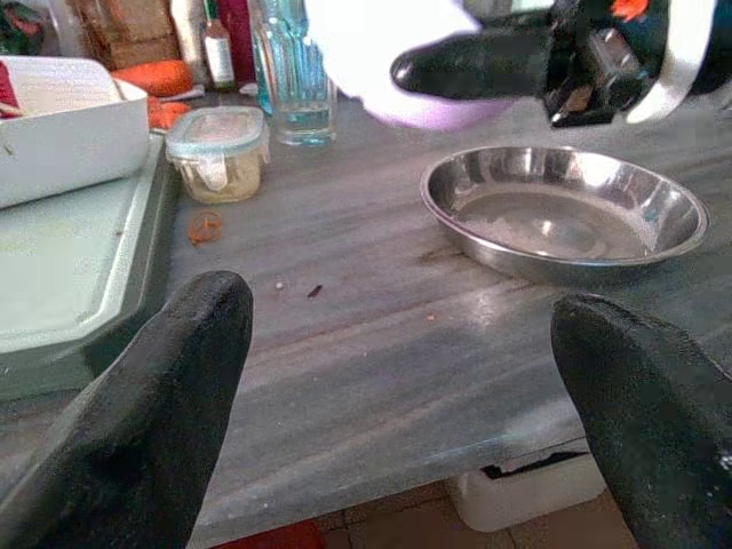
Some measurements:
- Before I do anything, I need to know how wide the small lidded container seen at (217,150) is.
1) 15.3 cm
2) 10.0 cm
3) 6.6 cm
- 3) 6.6 cm
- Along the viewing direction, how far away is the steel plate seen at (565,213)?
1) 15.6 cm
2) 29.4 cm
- 2) 29.4 cm
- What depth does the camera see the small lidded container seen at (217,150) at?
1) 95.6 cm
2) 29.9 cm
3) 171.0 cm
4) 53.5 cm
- 2) 29.9 cm
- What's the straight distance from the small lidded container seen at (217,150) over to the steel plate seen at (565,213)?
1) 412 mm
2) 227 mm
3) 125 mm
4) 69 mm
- 2) 227 mm
